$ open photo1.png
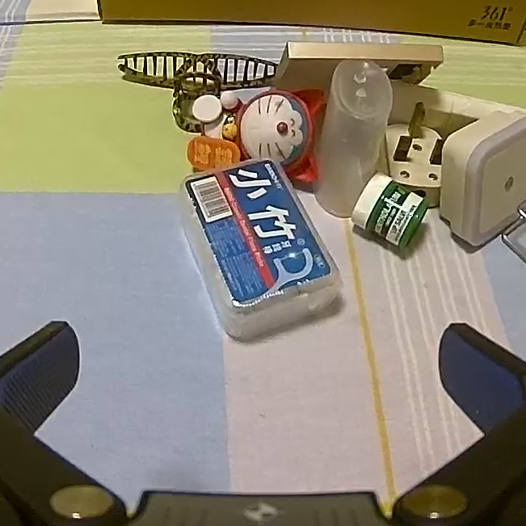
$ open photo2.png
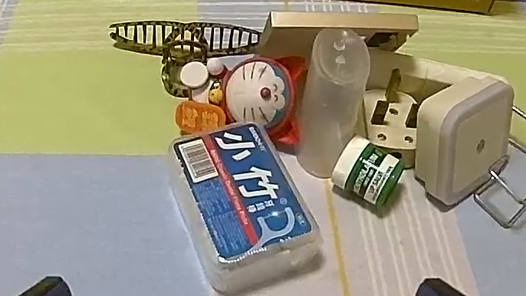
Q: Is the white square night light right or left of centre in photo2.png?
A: Right
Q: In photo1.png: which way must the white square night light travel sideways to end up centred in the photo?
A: Left
